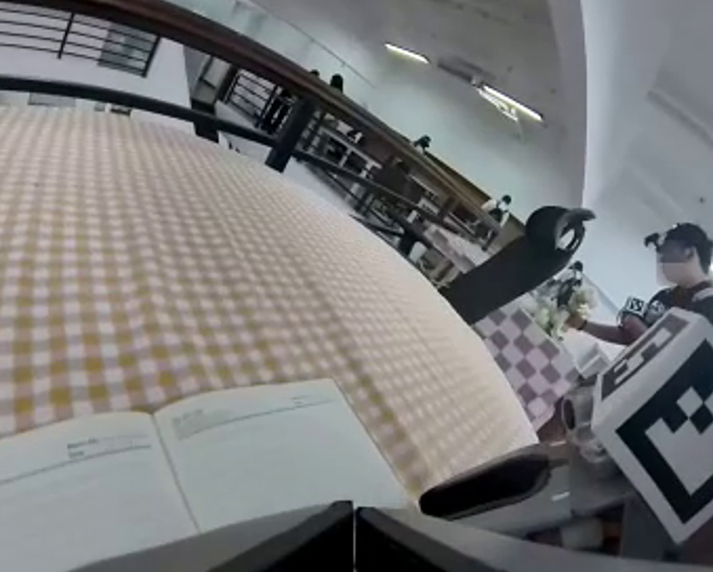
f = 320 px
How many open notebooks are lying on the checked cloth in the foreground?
There is one open notebook on the cloth.

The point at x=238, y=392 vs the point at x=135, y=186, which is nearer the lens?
the point at x=238, y=392

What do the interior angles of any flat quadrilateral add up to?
They add up to 360 degrees.

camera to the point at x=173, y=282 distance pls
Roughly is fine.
around 259 mm

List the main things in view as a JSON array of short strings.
["open notebook", "yellow and white checked tablecloth", "black and white marker cube", "person wearing a dark cap", "pale flowers", "dark railings", "ceiling lights"]

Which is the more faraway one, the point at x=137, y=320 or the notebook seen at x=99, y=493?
the point at x=137, y=320

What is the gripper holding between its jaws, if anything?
Nothing that can be seen.

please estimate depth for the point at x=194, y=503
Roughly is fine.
around 124 mm

